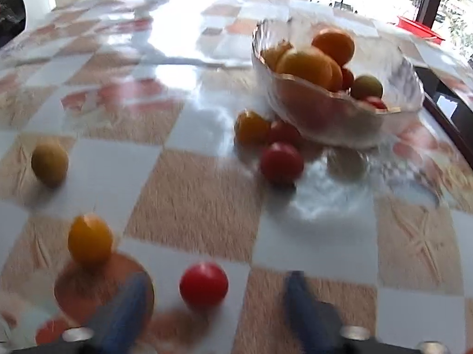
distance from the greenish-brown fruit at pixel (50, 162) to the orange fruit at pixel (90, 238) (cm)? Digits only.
6.3

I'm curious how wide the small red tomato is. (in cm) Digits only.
2.0

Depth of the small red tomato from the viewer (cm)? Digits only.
10.9

